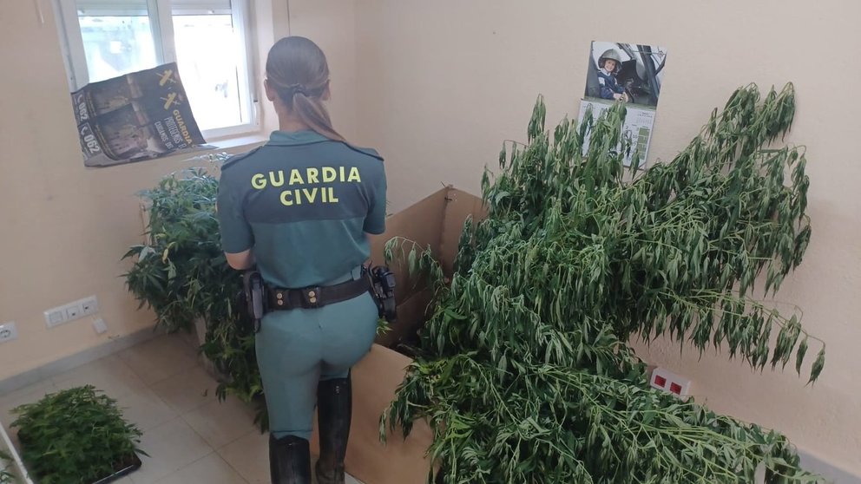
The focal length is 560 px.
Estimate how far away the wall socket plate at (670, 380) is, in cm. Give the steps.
Endpoints: (650, 375), (688, 389)
Physical span ≈ 16.4 cm
Apparent span = √((688 − 650)² + (389 − 375)²) = 40 px
Depth = focal length × physical span / apparent span = 560 × 16.4 / 40 = 229.6 cm
